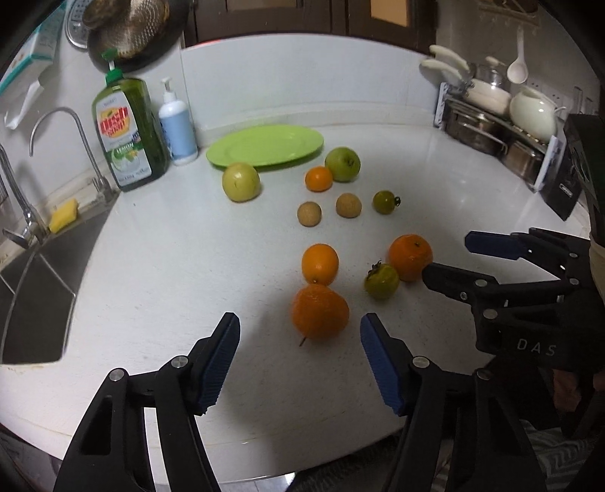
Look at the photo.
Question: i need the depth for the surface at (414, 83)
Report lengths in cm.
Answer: About 48cm from the camera.

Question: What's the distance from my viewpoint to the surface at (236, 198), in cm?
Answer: I'd estimate 28cm.

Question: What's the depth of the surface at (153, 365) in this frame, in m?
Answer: About 0.15m from the camera.

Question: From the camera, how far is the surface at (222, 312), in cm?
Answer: Depth: 18cm.

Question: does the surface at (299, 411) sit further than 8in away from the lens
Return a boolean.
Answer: False

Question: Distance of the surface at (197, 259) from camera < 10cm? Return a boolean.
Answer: False

